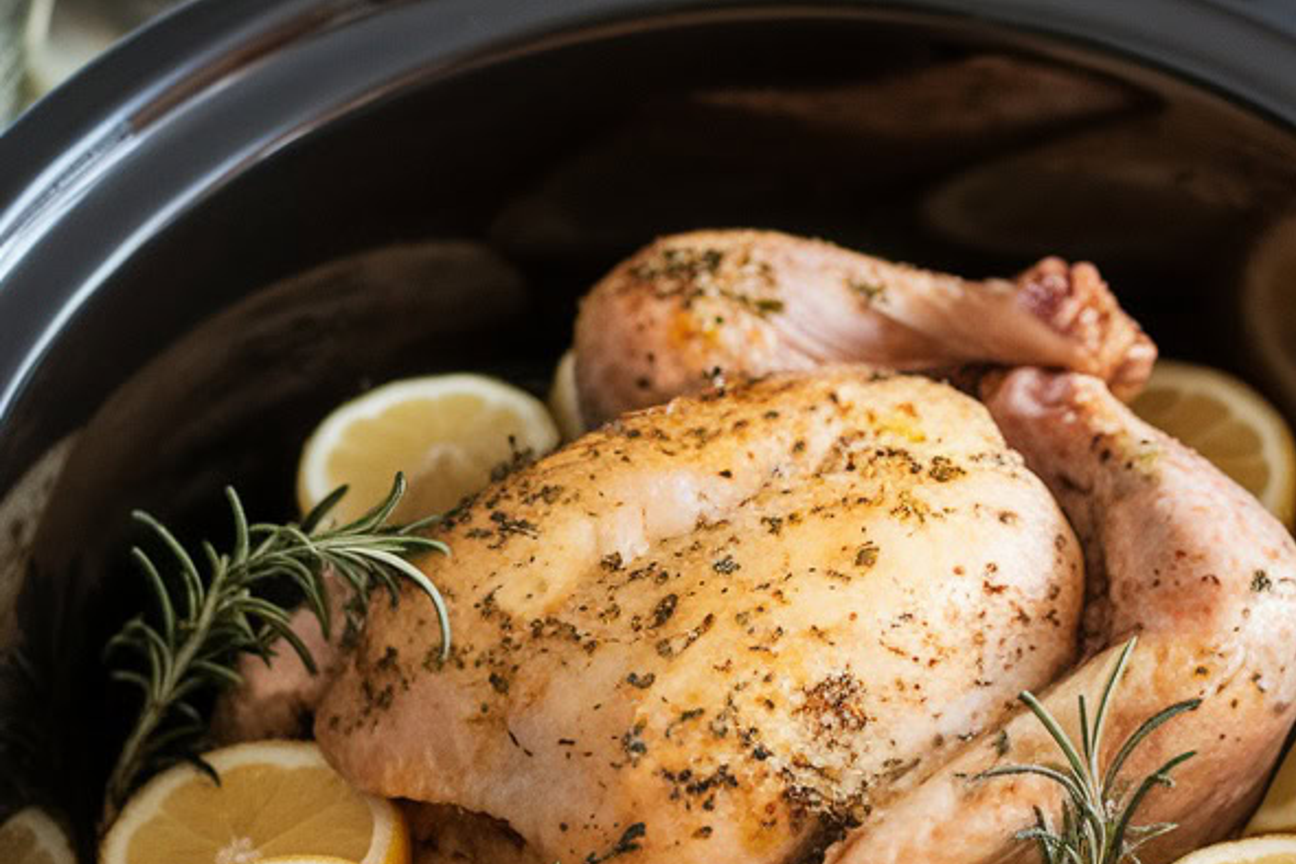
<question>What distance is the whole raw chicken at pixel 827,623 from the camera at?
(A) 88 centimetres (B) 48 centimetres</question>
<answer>(A) 88 centimetres</answer>
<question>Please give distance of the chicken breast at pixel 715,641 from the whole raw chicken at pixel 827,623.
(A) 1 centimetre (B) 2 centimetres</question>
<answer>(B) 2 centimetres</answer>
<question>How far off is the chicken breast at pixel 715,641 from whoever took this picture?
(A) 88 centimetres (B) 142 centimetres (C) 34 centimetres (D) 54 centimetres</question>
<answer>(A) 88 centimetres</answer>
